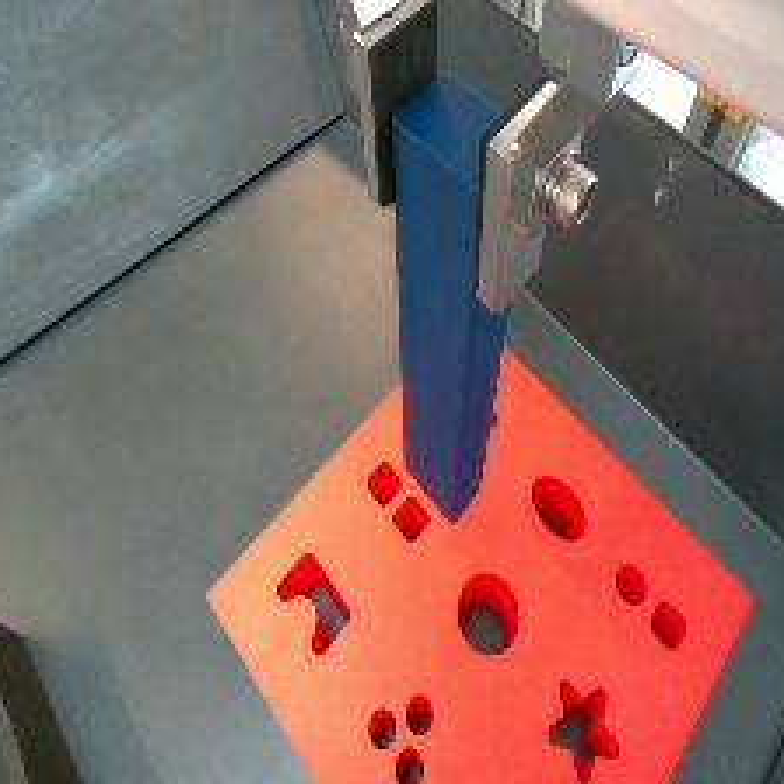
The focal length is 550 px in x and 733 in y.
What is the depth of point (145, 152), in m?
0.487
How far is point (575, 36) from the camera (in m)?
0.102
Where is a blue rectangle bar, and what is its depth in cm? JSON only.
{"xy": [449, 348], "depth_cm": 17.1}
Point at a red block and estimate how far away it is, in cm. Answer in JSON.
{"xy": [362, 610], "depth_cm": 31.3}
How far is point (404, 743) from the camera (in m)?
0.283
